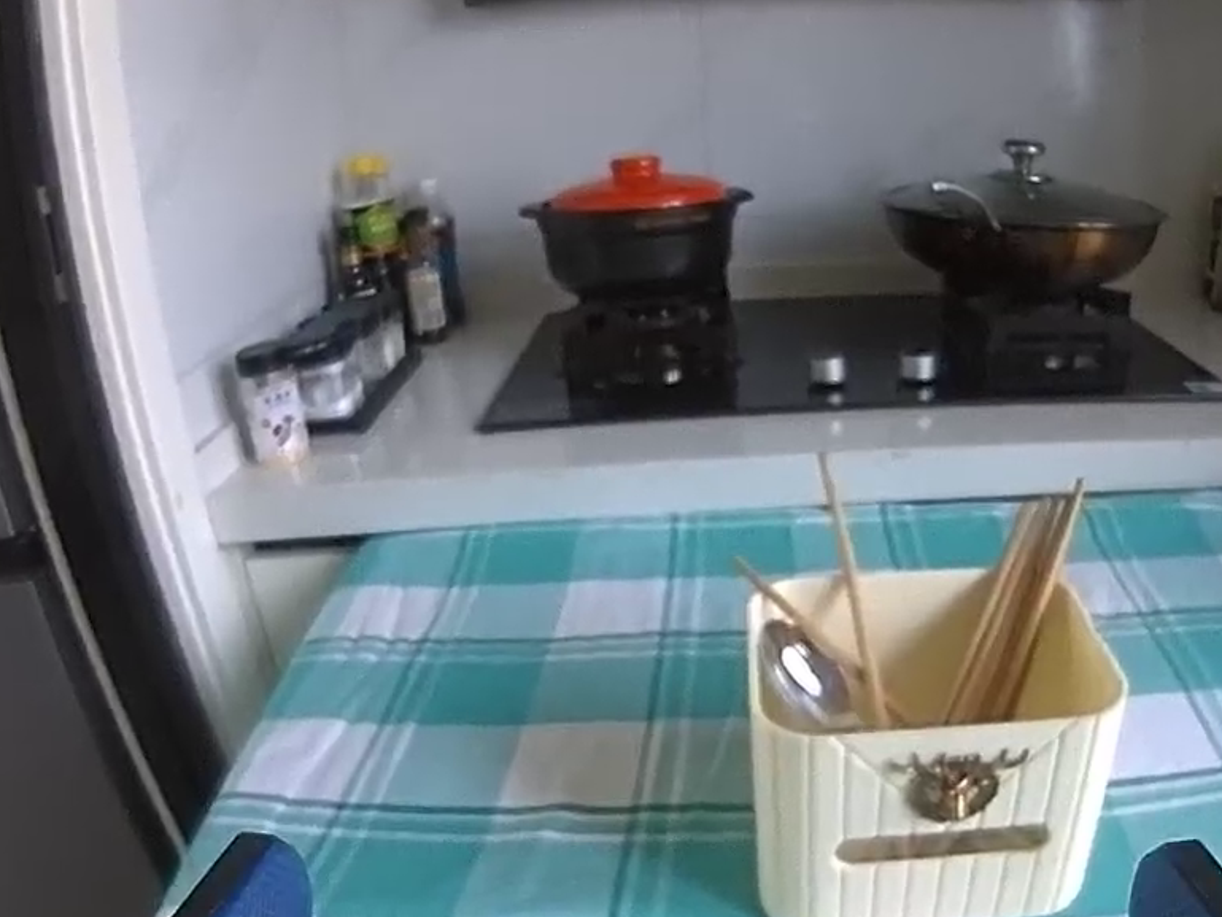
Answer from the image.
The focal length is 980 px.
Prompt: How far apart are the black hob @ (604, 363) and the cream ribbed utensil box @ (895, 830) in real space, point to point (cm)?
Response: Close to 70.4 centimeters.

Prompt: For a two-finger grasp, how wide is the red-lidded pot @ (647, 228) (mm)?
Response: Around 201 millimeters across.

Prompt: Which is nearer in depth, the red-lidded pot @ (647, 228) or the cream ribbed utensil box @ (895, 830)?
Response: Closer: the cream ribbed utensil box

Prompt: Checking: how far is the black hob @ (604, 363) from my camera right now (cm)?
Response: Estimated at 100.1 centimeters.

